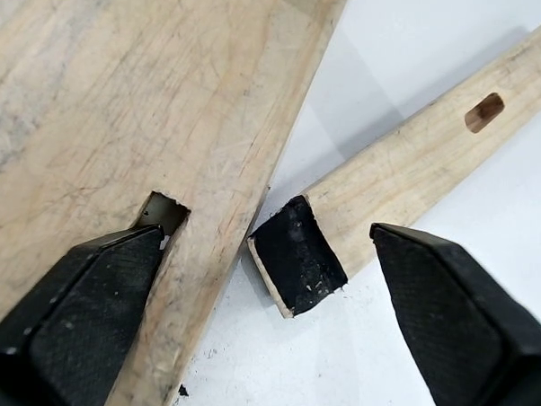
Out of the point at 362,44 and the loose leg near 407,163, the one further from the camera is the point at 362,44.
Along the camera's viewing axis, the point at 199,392 is 3.8 inches out.
Relative to the camera, the point at 164,394 sits at a depth of 3.3 inches.
Measured point to point, the loose leg near 407,163 and the point at 42,18 are 5.8 inches apart.
The camera is separated from the point at 464,259 by 2.5 inches.
Measured in 3D, the distance from the point at 464,259 to the point at 164,394 is 3.7 inches.
